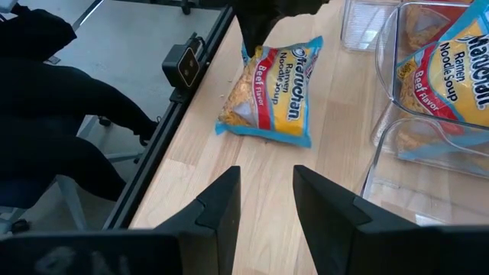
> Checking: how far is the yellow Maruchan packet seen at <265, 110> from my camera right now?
294 mm
